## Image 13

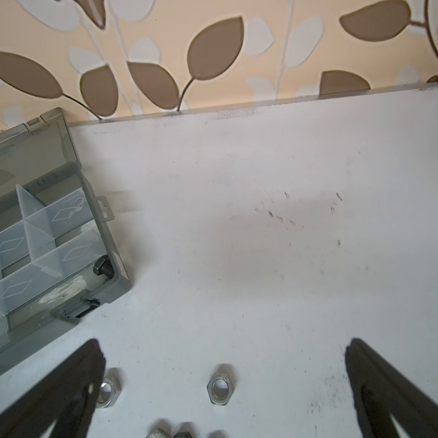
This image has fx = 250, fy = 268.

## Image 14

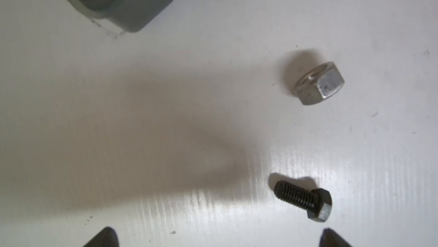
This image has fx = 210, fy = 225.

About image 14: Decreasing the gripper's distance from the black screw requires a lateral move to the right.
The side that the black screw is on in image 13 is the left.
